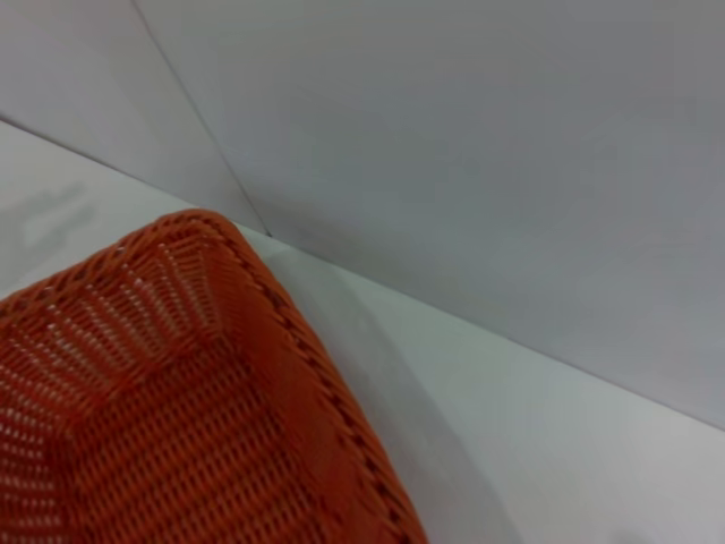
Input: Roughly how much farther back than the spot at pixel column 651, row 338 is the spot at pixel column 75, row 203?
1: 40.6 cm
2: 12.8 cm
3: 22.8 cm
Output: 3
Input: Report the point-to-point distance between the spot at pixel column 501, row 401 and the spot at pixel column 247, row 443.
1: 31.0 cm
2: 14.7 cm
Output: 2
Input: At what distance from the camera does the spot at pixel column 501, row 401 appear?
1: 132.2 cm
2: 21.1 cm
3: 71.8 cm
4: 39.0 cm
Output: 4
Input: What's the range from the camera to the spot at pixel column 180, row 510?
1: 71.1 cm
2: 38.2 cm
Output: 2
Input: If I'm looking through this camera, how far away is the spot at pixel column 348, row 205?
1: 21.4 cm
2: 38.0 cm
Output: 2
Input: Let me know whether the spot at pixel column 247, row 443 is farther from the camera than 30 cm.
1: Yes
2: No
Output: 1
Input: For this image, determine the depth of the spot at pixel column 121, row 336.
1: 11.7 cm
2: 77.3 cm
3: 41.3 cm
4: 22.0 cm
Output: 3
